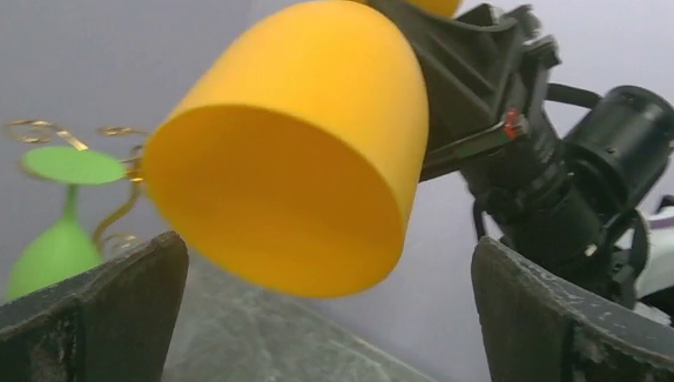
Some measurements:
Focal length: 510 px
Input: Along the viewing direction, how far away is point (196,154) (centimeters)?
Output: 14.0 centimeters
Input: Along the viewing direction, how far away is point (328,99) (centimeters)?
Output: 13.4 centimeters
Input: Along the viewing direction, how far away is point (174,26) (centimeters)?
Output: 82.3 centimeters
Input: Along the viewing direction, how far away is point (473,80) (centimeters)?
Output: 23.7 centimeters
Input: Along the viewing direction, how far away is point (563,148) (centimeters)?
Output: 30.1 centimeters
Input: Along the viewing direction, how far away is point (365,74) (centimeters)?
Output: 15.0 centimeters
